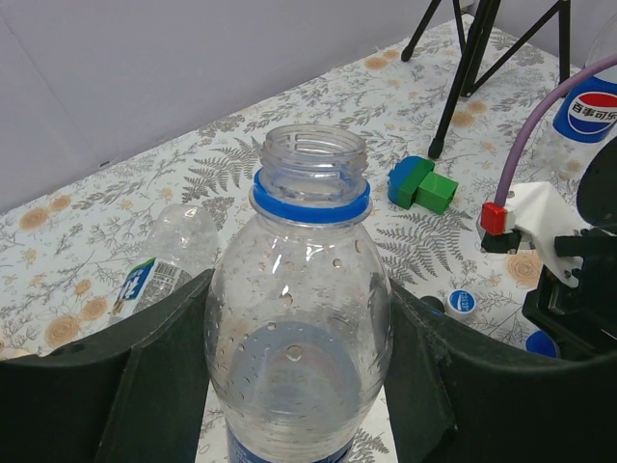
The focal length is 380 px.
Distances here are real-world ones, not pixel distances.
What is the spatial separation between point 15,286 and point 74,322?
11.1 centimetres

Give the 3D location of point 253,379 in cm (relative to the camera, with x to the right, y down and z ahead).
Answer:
(-1.3, 4.0, 10.4)

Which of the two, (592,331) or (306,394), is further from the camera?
(592,331)

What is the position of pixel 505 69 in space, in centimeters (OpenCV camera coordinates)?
(35.0, -28.2, 63.9)

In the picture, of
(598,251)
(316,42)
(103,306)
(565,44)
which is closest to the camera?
(598,251)

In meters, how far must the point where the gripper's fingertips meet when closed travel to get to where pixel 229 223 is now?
0.366

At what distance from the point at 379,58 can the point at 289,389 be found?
0.710 metres

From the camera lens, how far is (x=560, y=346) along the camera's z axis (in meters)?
0.276

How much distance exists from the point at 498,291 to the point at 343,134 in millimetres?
384

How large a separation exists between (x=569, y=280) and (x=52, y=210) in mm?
621

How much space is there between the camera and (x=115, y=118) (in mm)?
556

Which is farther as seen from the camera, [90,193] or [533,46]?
[533,46]

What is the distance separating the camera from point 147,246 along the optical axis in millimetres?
412

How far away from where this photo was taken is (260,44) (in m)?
0.601

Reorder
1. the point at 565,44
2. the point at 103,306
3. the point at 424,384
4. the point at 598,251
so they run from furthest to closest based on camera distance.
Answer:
1. the point at 565,44
2. the point at 103,306
3. the point at 598,251
4. the point at 424,384

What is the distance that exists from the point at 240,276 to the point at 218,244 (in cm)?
38.8

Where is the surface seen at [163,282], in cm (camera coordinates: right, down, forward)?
(-14.0, 4.8, 38.3)

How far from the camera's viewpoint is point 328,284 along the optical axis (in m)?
0.099

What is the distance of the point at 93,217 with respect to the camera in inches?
20.86

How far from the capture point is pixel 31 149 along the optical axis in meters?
0.522

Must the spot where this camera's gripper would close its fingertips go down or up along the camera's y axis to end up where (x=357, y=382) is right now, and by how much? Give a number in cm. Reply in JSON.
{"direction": "down", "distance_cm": 2.3}

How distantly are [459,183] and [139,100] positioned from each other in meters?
0.473

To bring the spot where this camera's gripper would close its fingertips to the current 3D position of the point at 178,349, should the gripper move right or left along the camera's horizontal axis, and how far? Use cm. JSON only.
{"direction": "left", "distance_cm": 3.0}

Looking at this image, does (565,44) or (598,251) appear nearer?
(598,251)

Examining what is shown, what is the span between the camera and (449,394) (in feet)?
0.239

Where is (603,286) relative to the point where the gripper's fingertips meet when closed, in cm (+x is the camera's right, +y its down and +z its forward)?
(20.0, 1.6, 9.6)

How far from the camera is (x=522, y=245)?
0.268 meters
